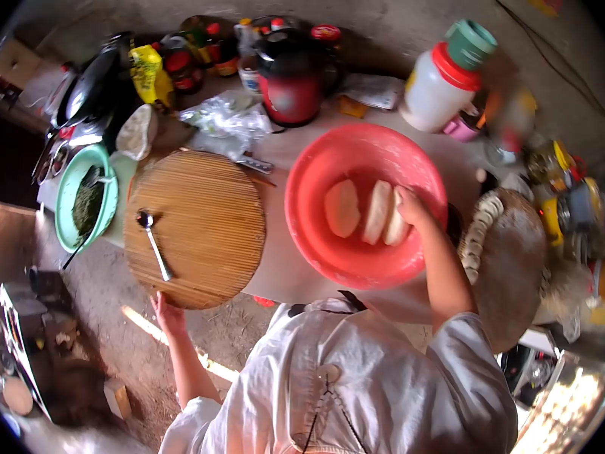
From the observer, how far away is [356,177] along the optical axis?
0.639m

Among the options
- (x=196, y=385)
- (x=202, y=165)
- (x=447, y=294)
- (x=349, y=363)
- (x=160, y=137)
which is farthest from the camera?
(x=160, y=137)

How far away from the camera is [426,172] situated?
1.621 feet

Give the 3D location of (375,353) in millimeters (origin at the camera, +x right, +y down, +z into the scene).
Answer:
(84, 147, 231)

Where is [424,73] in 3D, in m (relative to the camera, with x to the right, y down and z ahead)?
(0.312, -0.387, 0.433)

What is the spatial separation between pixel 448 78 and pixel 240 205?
572 mm

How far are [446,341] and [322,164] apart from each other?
439 mm

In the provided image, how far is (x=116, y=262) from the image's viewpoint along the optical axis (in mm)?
1343

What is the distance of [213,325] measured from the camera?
1.285m

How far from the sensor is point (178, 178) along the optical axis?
48.2cm

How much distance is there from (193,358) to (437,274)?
502 millimetres

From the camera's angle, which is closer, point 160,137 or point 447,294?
point 447,294

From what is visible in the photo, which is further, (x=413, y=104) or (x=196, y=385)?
(x=413, y=104)

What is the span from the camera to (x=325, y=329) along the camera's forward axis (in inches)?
12.43

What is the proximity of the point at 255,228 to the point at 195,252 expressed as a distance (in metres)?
0.149

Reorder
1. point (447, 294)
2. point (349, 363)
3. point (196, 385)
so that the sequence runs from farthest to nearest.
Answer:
point (196, 385)
point (447, 294)
point (349, 363)

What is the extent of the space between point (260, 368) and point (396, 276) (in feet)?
1.091

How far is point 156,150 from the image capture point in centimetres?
60.7

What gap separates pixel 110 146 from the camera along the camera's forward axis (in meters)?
0.548

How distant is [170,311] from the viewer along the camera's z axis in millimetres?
434

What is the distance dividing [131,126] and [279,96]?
0.526m

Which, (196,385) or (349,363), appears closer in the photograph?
(349,363)

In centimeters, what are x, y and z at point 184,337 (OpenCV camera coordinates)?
(-25.5, 24.1, 41.4)
